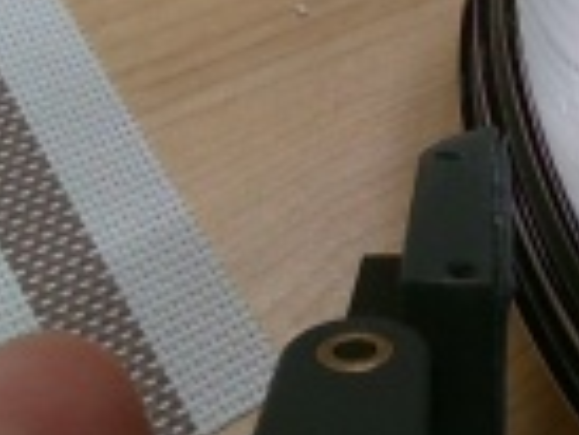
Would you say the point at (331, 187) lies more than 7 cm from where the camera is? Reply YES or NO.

YES

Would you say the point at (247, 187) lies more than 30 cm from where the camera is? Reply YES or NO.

NO

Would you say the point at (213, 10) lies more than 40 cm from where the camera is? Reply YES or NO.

NO

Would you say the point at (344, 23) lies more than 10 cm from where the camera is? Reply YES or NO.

YES

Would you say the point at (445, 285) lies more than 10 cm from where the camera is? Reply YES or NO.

NO

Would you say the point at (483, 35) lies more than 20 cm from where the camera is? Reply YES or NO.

NO

